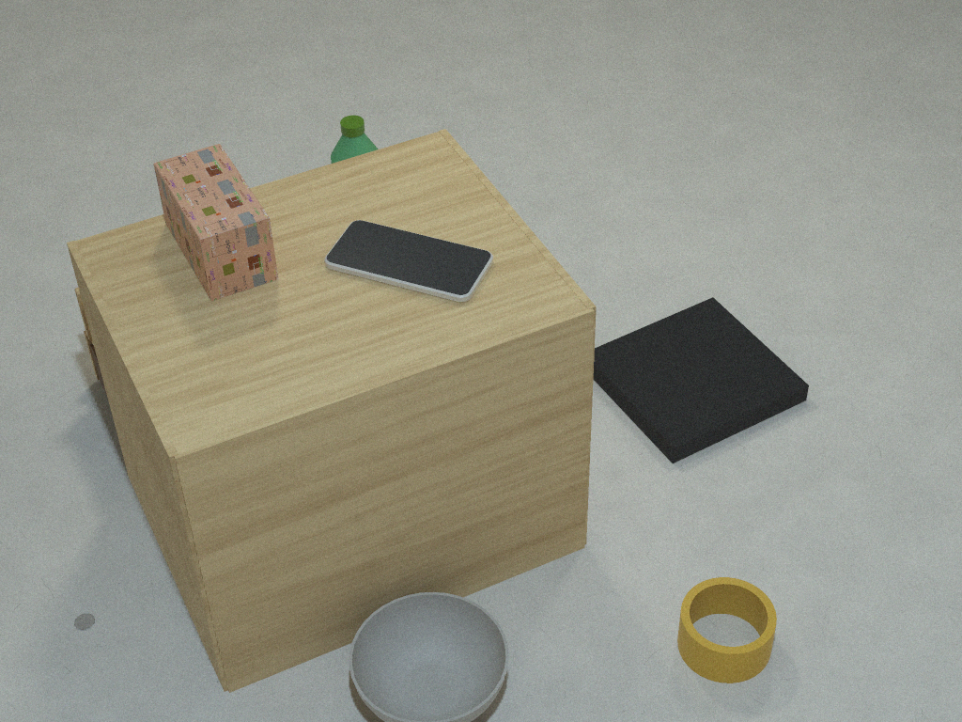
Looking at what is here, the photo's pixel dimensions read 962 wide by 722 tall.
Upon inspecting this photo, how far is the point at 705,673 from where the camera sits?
58.75 inches

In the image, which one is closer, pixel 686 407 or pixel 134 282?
pixel 134 282

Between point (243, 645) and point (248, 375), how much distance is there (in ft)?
0.943

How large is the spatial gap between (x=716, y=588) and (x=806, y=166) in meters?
0.791

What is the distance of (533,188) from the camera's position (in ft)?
6.825

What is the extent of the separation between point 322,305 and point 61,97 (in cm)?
104.4

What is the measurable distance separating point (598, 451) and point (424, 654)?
0.337 m

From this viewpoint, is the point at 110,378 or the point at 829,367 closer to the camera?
the point at 110,378

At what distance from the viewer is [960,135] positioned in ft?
7.050

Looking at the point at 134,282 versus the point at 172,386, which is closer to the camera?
the point at 172,386

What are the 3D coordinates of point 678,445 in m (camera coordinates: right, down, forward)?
(0.219, 0.093, 1.690)

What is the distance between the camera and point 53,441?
1750mm

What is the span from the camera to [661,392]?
1750mm

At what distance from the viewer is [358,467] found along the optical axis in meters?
1.376

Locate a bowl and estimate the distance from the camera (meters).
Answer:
[428,659], 1.514 meters

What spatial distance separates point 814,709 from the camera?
57.81 inches

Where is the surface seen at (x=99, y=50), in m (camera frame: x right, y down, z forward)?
(-0.590, -0.480, 2.360)

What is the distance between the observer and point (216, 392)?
4.339 feet
